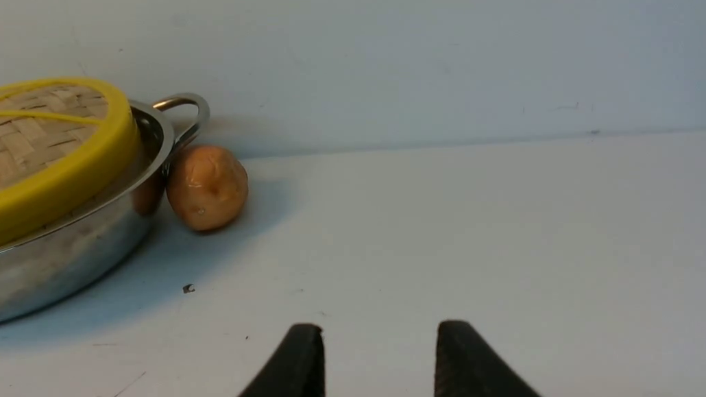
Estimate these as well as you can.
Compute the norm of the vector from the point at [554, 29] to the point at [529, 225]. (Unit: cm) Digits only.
18.9
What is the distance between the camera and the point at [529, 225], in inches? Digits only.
18.2
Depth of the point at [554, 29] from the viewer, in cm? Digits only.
54.0
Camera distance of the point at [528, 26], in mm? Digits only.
541
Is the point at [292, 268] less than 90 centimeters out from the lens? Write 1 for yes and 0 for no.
1
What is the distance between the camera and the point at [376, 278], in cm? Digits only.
42.4
